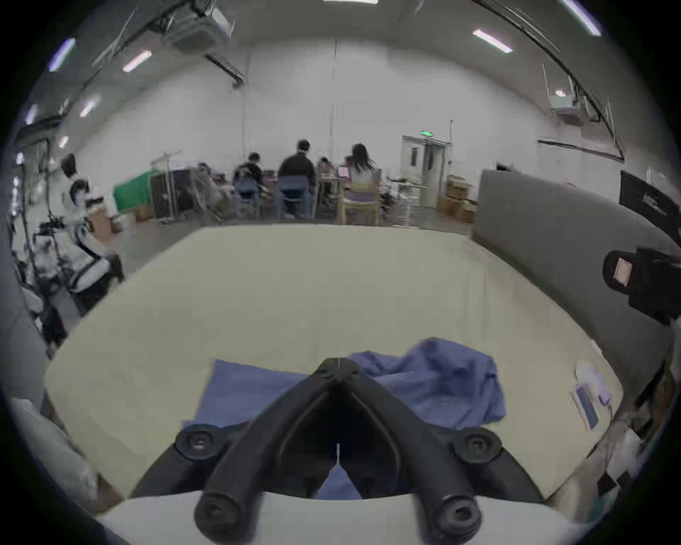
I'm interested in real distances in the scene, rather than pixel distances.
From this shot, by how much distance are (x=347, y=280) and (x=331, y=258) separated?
0.676 feet

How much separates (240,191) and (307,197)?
1216 millimetres

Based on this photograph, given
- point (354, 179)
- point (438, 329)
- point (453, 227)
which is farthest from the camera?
point (453, 227)

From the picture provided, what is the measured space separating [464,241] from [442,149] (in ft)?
19.167

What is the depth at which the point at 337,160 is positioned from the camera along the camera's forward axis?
16.879 ft

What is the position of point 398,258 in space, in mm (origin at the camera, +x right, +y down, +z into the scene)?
(268, -71, 907)

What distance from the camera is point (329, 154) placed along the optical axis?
198.76 inches

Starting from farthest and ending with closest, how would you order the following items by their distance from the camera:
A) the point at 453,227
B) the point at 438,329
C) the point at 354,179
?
1. the point at 453,227
2. the point at 354,179
3. the point at 438,329

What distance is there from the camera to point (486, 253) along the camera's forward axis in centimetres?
102.9

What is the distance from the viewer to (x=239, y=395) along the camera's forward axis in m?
0.300

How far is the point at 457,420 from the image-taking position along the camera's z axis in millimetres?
245

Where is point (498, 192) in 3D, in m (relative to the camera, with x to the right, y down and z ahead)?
(0.984, -0.502, 0.935)

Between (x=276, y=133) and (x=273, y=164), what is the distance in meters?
0.944

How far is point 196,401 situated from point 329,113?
6.343 m

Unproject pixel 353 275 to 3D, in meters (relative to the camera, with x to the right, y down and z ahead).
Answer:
(0.047, 0.009, 0.740)

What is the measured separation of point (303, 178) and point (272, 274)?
7.825ft

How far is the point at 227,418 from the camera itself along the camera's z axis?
0.829ft

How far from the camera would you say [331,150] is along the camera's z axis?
499.4 centimetres

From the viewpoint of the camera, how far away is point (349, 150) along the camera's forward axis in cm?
500.6

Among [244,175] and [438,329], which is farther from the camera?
[244,175]

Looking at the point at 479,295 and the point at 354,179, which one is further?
the point at 354,179

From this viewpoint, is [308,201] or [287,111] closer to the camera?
[308,201]

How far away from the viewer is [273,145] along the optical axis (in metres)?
4.845
